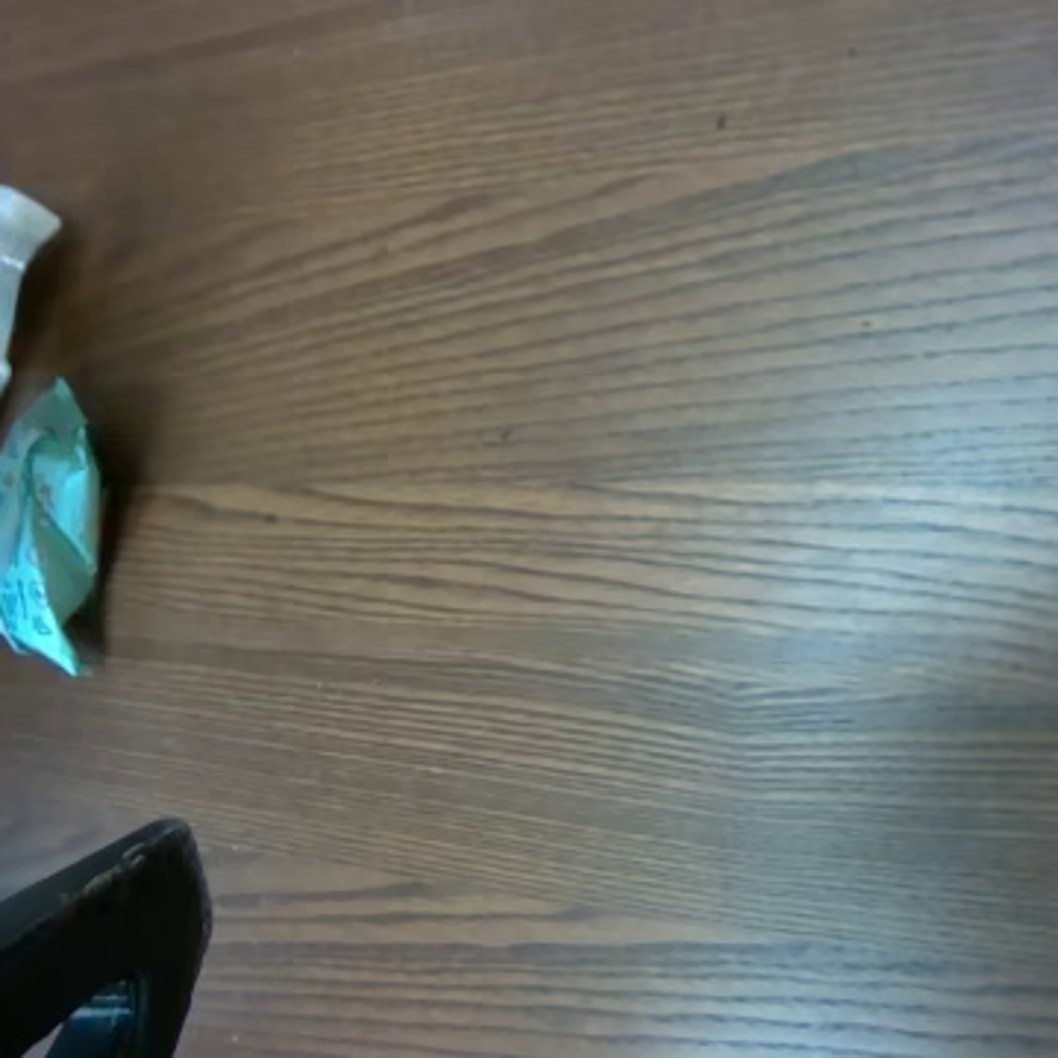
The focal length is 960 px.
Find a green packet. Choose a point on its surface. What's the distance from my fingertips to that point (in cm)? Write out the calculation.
Where the fingertips would meet: pixel (659, 874), depth ≈ 9.5 cm
Green packet: pixel (19, 583), depth ≈ 41.7 cm
Forward = object depth − fingertip depth = 41.7 − 9.5 = 32.2 cm
Right of the fingertips ≈ -28.3 cm
Down from the fingertips ≈ -0.9 cm
Straight-line distance = √(forward² + right² + down²) = √(32.2² + (-28.3)² + (-0.9)²) = 42.9 cm
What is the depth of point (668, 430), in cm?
36.2
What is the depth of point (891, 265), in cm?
33.7
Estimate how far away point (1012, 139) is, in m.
0.325
